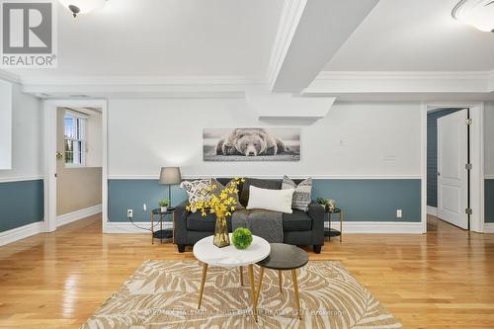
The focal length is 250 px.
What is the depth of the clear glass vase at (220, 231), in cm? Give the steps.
Opposite edges: (219, 216), (221, 247)
Physical size ≈ 26.5 cm
Size in the image = √((221 − 219)² + (247 − 216)²) = 31 px
Depth = focal length × physical size / size in the image = 250 × 26.5 / 31 = 213.7 cm
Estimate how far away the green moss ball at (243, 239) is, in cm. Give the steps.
Opposite edges: (242, 227), (242, 249)
Physical size ≈ 18.1 cm
Size in the image = 249 − 227 = 22 px
Depth = focal length × physical size / size in the image = 250 × 18.1 / 22 = 205.7 cm
